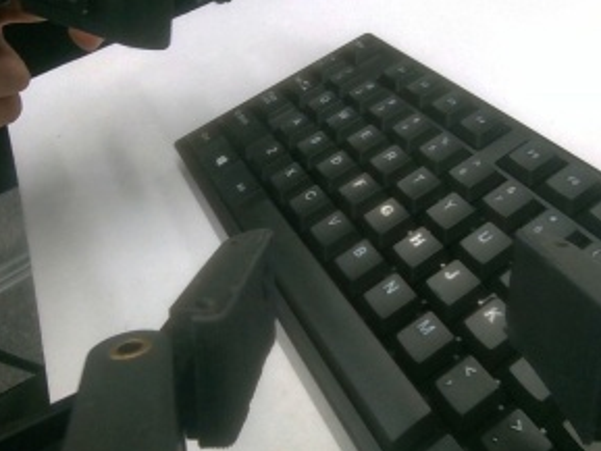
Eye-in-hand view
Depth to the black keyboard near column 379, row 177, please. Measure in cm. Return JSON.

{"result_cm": 18.6}

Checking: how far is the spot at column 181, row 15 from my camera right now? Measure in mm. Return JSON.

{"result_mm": 382}

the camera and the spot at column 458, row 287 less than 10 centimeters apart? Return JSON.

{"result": false}

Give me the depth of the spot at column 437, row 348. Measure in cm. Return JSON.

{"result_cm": 13.3}

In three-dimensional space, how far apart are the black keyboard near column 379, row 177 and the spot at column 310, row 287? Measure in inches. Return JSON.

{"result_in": 2.2}

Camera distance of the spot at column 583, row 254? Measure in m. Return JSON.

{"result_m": 0.077}

